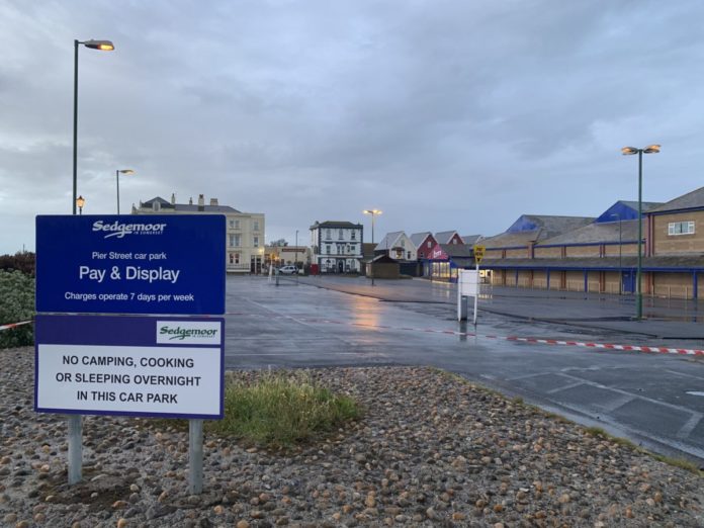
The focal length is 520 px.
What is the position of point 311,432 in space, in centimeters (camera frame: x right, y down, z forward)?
(-44, 182, 562)

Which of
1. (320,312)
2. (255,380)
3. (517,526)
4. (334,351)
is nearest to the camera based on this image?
(517,526)

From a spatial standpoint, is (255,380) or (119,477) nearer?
(119,477)

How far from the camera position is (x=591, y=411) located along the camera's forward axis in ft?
25.8

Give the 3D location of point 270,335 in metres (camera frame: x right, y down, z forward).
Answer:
(-2.59, 2.27, 16.53)

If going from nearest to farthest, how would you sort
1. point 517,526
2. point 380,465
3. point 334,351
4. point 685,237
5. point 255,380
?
point 517,526
point 380,465
point 255,380
point 334,351
point 685,237

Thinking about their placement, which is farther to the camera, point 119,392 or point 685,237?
point 685,237

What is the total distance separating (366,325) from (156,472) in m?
15.6

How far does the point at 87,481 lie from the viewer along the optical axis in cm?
448

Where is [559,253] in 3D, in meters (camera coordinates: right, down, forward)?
(25.20, -1.29, 63.06)

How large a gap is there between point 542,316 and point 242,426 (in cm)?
2280

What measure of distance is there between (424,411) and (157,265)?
161 inches

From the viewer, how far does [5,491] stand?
4.31m

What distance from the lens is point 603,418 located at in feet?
24.5

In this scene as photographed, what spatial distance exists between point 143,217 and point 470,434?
13.8 feet

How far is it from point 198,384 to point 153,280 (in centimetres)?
96

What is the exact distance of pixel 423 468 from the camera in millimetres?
4910

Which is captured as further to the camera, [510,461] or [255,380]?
[255,380]

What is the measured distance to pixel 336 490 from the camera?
4395 millimetres

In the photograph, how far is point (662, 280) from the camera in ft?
151

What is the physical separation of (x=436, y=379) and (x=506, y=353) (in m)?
5.41

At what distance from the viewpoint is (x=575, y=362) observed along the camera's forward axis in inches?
493

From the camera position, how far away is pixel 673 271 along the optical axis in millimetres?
44250
